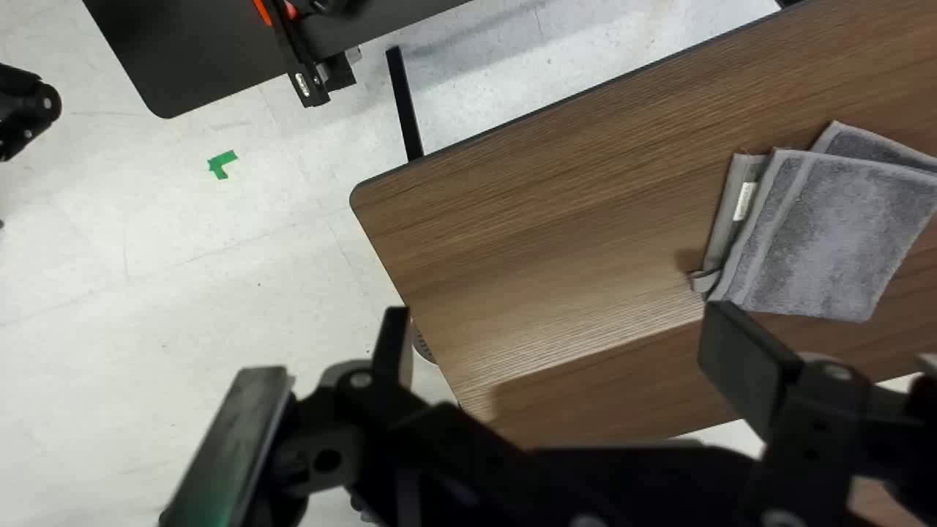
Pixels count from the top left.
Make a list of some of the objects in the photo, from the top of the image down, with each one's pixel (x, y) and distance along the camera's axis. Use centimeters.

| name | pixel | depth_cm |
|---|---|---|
| gray towel | [839, 139] | 51.3 |
| green tape | [216, 164] | 133.1 |
| gray towel | [823, 236] | 55.8 |

